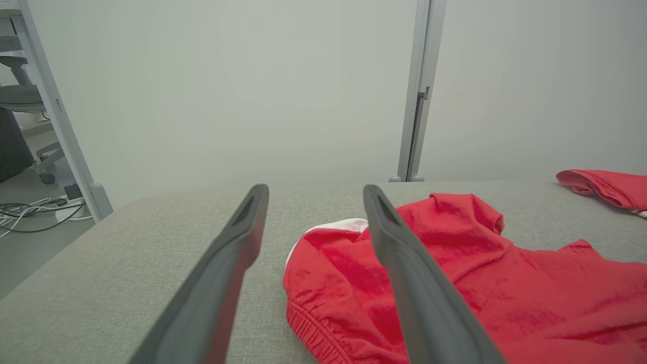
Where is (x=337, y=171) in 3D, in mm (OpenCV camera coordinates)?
(48, -14, 778)

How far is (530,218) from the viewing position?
33.8 centimetres

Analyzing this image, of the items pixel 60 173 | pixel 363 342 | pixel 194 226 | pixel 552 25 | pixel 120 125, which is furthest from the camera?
pixel 60 173

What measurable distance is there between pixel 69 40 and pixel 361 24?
767mm

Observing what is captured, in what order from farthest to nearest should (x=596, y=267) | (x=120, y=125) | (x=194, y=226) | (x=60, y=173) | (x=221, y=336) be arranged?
1. (x=60, y=173)
2. (x=120, y=125)
3. (x=194, y=226)
4. (x=596, y=267)
5. (x=221, y=336)

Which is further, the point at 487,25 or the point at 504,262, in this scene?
the point at 487,25

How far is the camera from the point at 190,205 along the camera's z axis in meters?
0.426

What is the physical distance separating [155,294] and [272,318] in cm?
13.0

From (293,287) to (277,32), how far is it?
616 mm

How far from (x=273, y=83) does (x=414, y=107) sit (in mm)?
398

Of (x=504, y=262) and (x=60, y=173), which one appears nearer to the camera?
(x=504, y=262)

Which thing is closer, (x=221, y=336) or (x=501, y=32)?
(x=221, y=336)

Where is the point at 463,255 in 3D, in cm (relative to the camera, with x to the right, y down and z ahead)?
(13.2, 7.5, 23.1)

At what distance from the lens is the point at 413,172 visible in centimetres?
78.5

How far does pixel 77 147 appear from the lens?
774 millimetres

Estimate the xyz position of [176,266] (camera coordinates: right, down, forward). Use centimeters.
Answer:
(-17.0, 10.6, 28.4)

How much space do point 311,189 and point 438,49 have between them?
1.651ft

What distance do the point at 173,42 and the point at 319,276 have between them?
70.6cm

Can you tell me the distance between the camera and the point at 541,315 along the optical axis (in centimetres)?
19.0

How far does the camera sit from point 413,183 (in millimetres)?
456

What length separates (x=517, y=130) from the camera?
718mm

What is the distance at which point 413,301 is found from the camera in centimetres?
6.1

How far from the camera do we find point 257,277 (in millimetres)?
263
